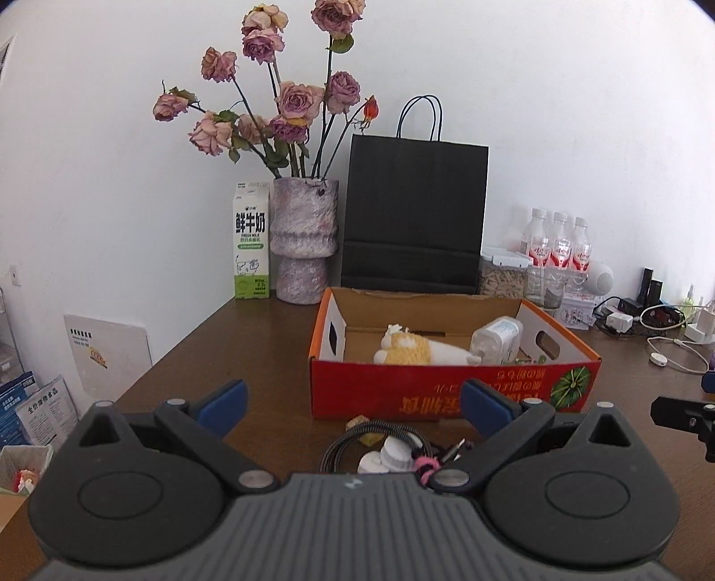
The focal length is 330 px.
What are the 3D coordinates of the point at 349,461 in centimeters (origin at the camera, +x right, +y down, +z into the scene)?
(-0.4, 14.1, 26.7)

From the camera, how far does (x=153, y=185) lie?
69.7 centimetres

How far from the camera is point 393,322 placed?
1.721ft

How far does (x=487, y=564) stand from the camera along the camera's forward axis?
0.036 meters

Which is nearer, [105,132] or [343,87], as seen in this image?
[343,87]

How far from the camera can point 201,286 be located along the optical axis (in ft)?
2.517

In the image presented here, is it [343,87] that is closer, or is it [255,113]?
[343,87]

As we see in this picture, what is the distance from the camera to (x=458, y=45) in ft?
1.814

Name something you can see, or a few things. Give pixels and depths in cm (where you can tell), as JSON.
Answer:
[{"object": "milk carton", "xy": [251, 242], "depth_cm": 62.5}, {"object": "black paper bag", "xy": [413, 215], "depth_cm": 57.9}, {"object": "coiled black cable", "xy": [357, 442]}]

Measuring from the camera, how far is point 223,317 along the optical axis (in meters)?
0.557

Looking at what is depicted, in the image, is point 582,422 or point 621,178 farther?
point 621,178

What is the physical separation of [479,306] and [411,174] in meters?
0.258

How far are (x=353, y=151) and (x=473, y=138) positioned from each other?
274 millimetres

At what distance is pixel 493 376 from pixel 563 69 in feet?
2.507

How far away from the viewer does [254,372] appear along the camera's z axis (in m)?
0.399

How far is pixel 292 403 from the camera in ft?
1.129

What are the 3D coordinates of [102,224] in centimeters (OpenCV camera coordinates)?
(-72.1, -21.5, 73.5)

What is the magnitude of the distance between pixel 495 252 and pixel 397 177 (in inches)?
9.73
